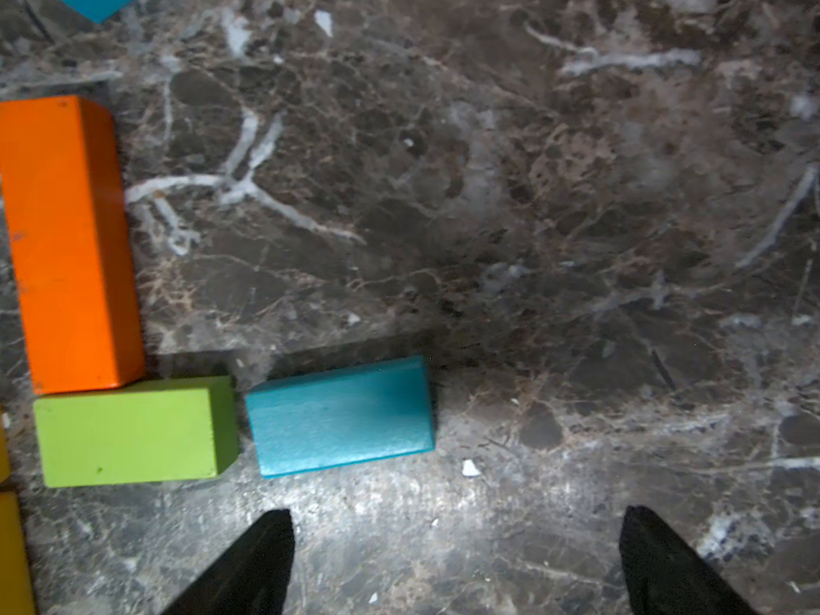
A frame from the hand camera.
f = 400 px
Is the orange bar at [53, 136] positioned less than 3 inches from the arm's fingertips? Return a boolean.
False
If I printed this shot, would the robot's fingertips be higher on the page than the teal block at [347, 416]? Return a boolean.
False
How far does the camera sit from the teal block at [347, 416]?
Around 5.3 inches
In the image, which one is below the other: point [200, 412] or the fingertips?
The fingertips
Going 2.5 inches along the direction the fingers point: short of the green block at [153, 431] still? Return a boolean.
False
